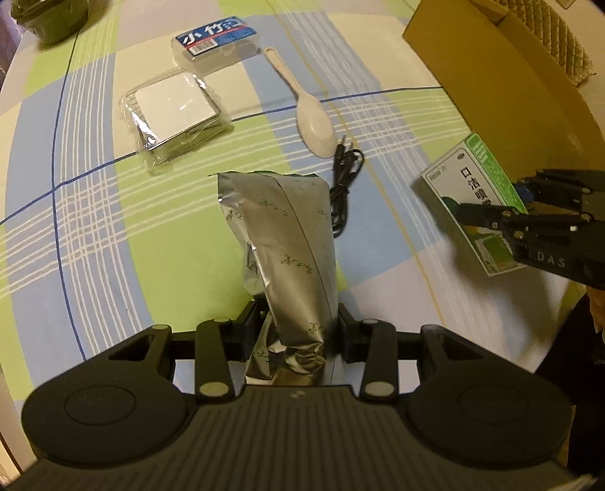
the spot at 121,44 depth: 23.5cm.
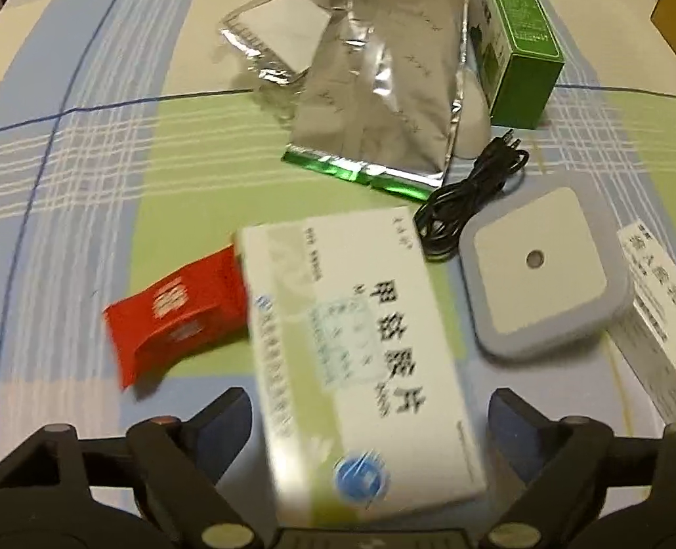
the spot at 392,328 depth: 17.7cm.
